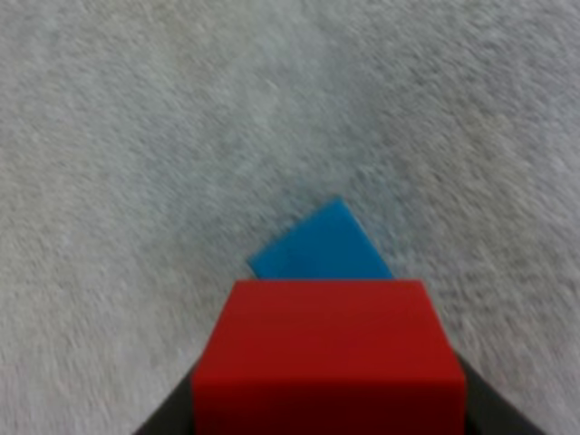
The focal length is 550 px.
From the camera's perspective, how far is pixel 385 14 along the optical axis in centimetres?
22.2

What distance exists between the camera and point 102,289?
224 mm

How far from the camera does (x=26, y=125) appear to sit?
22.7 cm

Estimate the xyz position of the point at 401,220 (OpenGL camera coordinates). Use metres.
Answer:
(0.042, 0.002, -0.220)

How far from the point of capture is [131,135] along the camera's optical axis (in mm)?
226

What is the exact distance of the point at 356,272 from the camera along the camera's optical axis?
18.9 centimetres

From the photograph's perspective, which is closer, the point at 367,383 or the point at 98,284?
the point at 367,383

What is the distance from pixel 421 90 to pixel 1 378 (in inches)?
8.07

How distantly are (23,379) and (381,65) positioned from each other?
0.192 m

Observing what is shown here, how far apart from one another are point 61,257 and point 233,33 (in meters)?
0.115

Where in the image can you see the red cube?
[331, 348]

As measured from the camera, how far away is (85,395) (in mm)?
223

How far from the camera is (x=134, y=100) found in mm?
226

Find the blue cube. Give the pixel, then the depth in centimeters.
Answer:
(322,246), 19.2 centimeters

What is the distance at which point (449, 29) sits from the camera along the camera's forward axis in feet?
0.724

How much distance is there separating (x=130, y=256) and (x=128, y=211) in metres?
0.018

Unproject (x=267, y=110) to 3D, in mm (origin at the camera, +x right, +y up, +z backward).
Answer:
(-12, 47, -224)

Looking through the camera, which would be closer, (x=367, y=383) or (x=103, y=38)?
(x=367, y=383)
